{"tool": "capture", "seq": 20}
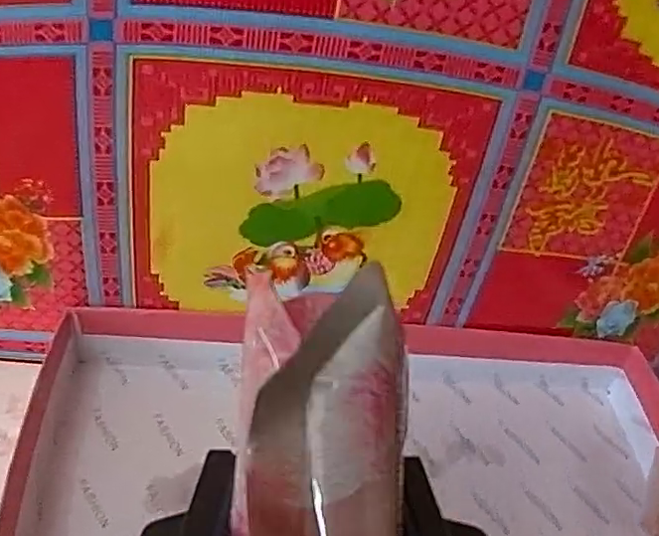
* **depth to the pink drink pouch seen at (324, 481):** 3.4 inches
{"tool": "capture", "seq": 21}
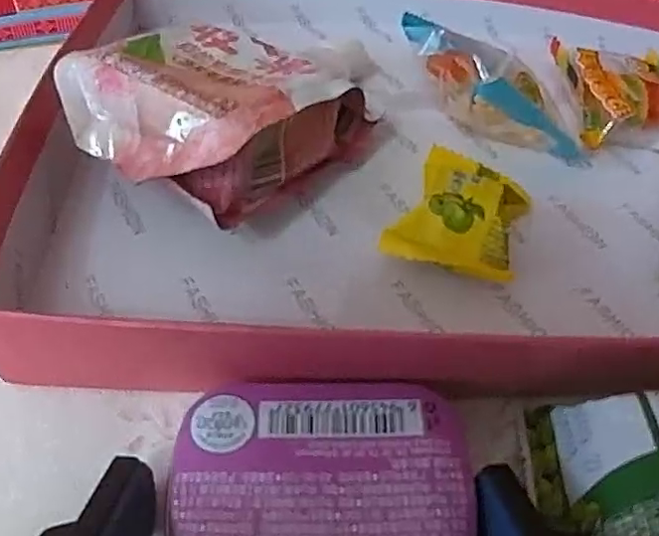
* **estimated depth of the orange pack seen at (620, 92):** 7.2 inches
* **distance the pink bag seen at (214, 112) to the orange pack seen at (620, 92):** 5.4 inches
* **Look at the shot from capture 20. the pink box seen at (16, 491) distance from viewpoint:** 7.0 inches
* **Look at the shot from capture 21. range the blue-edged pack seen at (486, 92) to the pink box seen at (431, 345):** 3.6 inches
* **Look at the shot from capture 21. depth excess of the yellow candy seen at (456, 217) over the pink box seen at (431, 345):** 1.4 inches
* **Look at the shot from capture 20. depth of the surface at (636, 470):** 10.4 inches
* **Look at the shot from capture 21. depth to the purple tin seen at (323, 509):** 4.0 inches
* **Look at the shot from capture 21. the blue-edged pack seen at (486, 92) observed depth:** 6.7 inches
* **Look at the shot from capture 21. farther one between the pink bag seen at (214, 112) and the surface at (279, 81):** the surface at (279, 81)
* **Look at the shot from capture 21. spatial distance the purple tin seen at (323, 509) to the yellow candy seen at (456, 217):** 3.1 inches
